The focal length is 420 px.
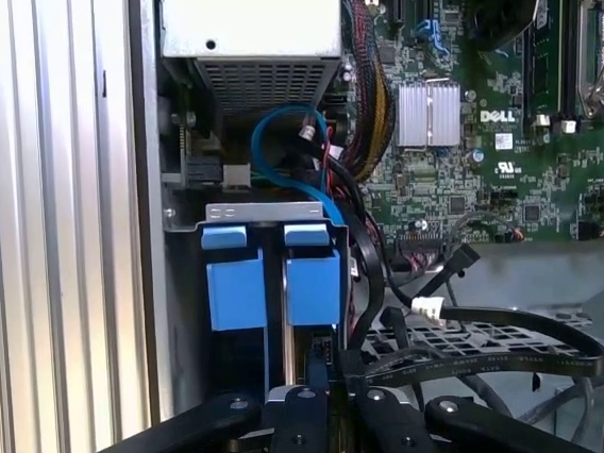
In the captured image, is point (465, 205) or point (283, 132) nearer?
point (283, 132)

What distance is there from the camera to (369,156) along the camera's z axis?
23.1 centimetres

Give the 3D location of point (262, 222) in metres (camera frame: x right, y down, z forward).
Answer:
(-0.015, -0.001, 0.161)

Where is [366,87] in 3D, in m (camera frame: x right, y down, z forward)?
(0.033, -0.072, 0.219)

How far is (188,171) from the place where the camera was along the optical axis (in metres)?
0.17

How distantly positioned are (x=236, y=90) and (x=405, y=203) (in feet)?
0.53

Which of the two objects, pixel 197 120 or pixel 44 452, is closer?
pixel 197 120

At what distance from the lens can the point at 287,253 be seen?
0.16 meters

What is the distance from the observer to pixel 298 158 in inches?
9.17

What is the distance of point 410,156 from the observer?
11.78 inches

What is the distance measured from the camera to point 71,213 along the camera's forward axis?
29.9cm

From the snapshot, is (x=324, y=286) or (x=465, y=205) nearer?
(x=324, y=286)

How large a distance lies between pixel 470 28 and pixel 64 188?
1.007ft

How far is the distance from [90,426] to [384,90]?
31.1 cm

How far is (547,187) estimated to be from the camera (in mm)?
311

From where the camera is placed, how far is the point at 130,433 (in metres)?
0.31

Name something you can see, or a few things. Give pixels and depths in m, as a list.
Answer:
- green motherboard (489,181): 0.306 m

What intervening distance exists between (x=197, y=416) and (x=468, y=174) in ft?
0.87
